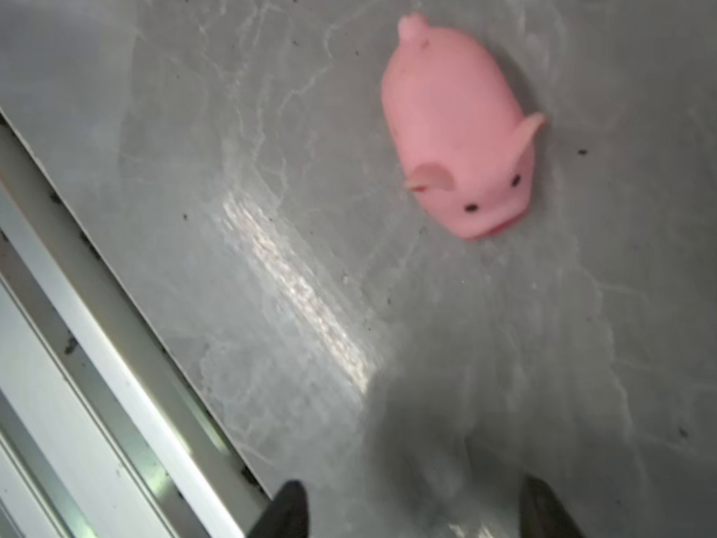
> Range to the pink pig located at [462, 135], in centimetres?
The pink pig located at [462, 135] sits about 9.9 cm away.
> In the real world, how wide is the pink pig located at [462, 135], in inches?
Around 1.1 in, I'd say.
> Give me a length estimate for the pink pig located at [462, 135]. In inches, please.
Roughly 1.7 in at its longest.
